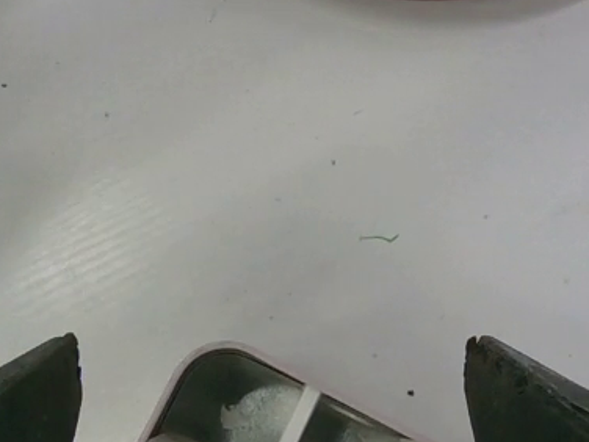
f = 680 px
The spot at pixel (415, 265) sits 29.2 cm from the camera.
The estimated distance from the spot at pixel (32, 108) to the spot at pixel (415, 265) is 17.9 cm.
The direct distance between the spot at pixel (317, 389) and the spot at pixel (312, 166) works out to 10.9 cm.
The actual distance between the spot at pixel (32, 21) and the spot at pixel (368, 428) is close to 23.0 cm.
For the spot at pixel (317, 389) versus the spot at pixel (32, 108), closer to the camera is the spot at pixel (317, 389).
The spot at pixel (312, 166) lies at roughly 29.9 cm from the camera.
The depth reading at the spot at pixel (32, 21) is 30.5 cm.
